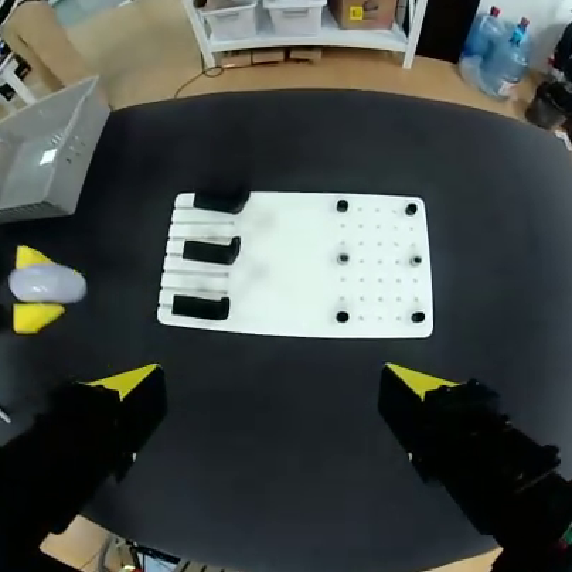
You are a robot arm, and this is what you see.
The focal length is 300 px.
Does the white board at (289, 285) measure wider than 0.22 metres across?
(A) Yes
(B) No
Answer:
B
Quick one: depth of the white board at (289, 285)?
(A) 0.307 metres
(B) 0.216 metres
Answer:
A
